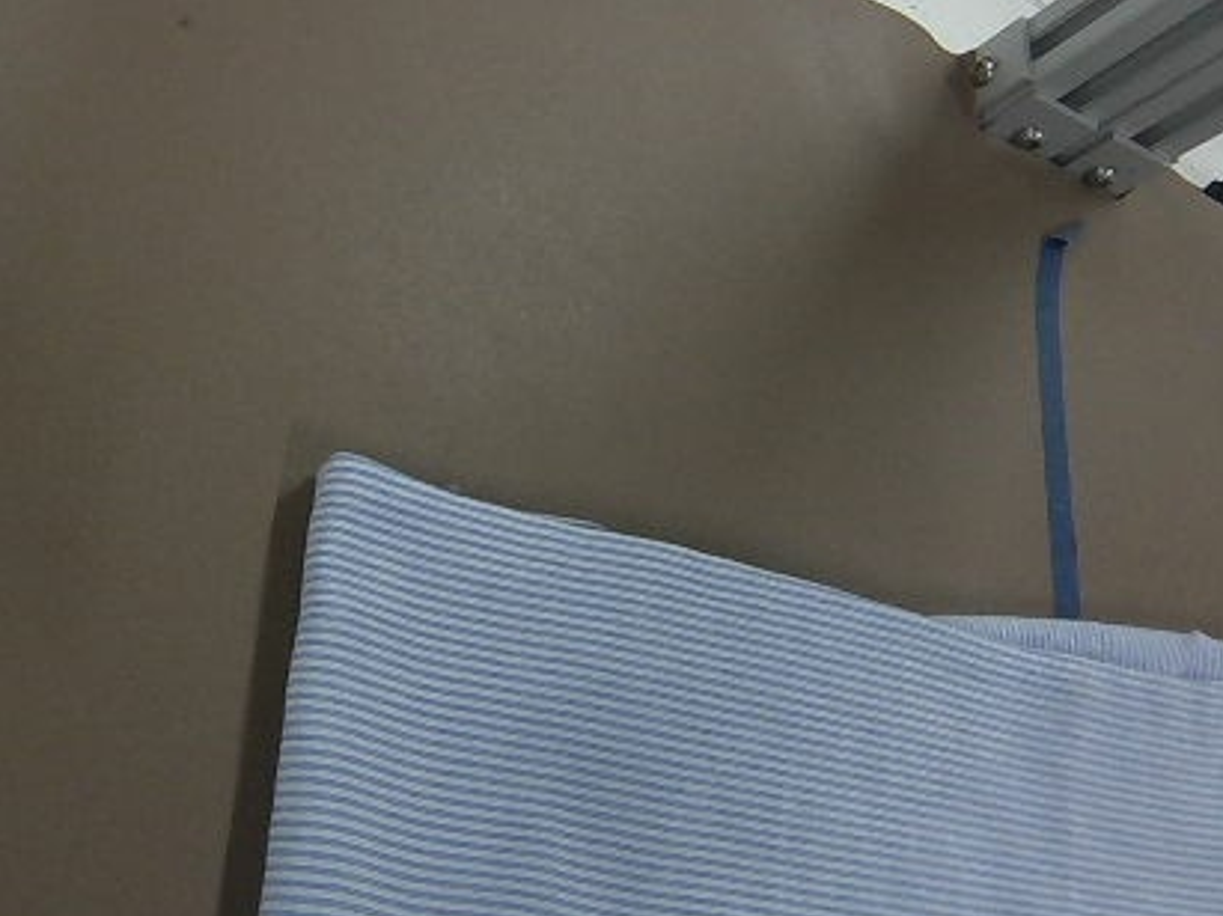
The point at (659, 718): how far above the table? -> It's 0.0 inches up.
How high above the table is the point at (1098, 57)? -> It's 1.9 inches up.
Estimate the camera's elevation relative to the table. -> The camera is at 10.4 inches.
